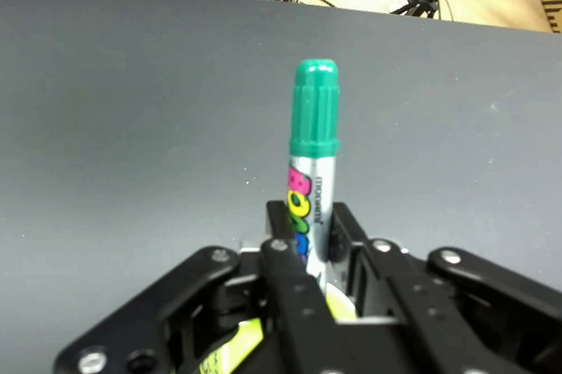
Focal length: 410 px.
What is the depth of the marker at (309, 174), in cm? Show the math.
Physical size: about 1.7 cm
Edges: (288, 174), (334, 176)
Size in pixels = sqrt((334 - 288)^2 + (176 - 174)^2) = 46 px
Depth = focal length * physical size / size in pixels = 410 * 1.7 / 46 = 15.2 cm
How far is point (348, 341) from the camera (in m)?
0.086
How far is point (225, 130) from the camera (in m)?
0.361
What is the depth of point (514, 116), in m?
0.450
